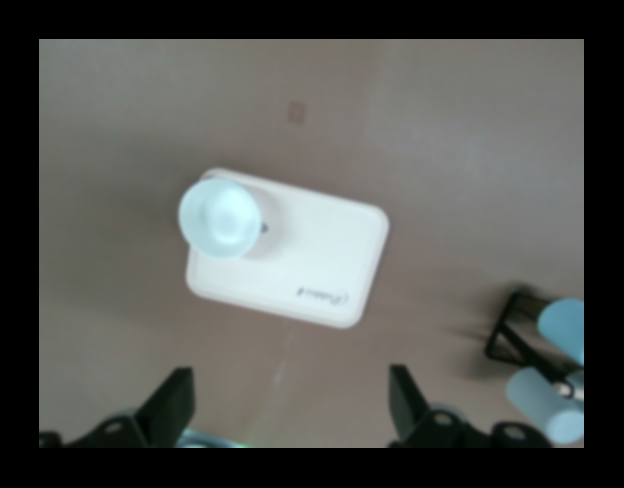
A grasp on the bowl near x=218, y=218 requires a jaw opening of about 12.0cm.
